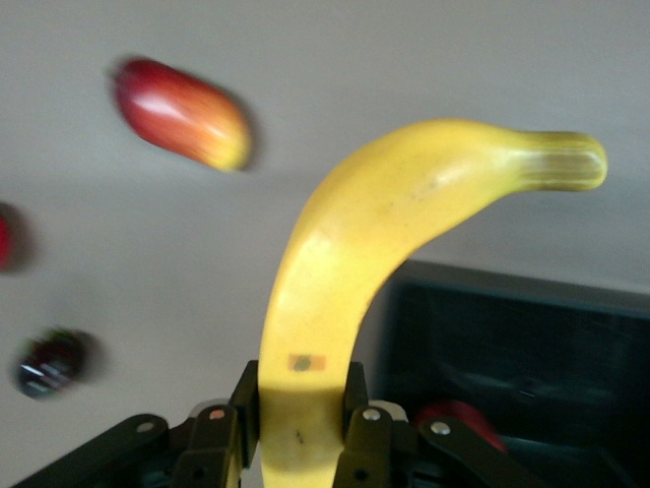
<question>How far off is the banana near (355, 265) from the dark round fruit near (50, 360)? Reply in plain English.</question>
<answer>Straight-line distance, the dark round fruit near (50, 360) to the banana near (355, 265): 38.6 centimetres.</answer>
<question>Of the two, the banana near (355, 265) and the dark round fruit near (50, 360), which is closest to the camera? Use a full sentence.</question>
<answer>Between the banana near (355, 265) and the dark round fruit near (50, 360), the one that comes first in depth is the banana.</answer>
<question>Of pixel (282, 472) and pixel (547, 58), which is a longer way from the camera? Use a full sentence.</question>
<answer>Of pixel (282, 472) and pixel (547, 58), the more distant from the viewpoint is pixel (547, 58).</answer>
